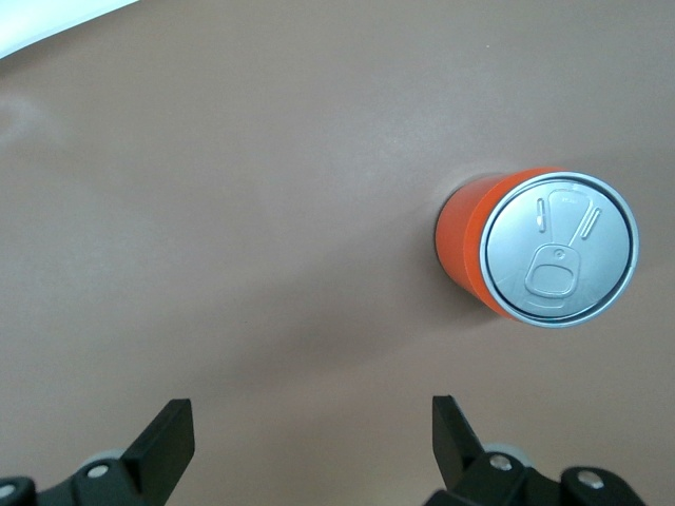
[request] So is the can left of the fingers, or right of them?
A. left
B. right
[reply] B. right
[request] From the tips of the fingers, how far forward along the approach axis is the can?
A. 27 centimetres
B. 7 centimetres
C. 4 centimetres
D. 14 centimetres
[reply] A. 27 centimetres
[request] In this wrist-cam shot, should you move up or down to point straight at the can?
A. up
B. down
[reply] A. up
